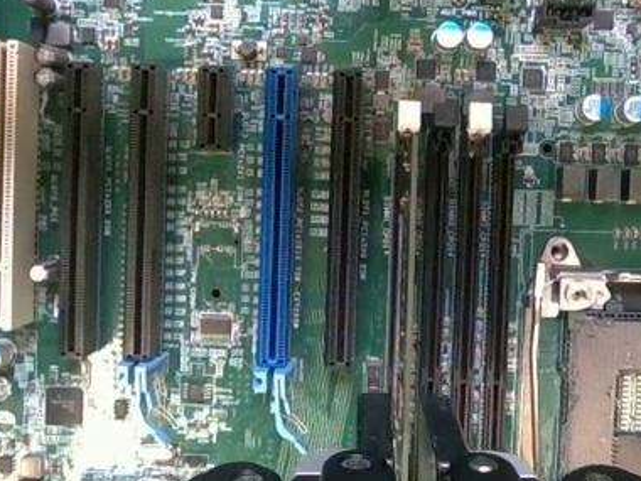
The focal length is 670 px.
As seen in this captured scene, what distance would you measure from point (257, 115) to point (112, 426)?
0.358 feet

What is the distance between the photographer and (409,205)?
0.206 metres

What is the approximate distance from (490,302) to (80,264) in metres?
0.126

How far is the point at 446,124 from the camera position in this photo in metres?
0.187

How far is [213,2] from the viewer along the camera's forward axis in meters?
0.208

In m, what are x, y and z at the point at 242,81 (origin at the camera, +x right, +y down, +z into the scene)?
(-0.025, -0.050, 0.209)

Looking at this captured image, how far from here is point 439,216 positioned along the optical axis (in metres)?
0.205

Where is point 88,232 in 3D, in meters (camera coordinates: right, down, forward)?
(-0.071, -0.003, 0.207)

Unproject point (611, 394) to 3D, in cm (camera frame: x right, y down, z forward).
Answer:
(9.2, 4.8, 20.6)

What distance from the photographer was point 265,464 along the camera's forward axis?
21.5cm

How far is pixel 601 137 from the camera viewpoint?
0.667 feet

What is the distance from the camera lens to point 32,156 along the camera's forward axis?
0.209 m

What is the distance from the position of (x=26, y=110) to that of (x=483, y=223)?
0.144 meters

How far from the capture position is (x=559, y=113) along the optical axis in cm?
20.4

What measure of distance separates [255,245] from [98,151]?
2.24 inches

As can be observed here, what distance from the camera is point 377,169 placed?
0.208 metres

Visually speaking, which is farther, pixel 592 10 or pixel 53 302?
pixel 53 302

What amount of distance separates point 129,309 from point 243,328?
0.117 feet
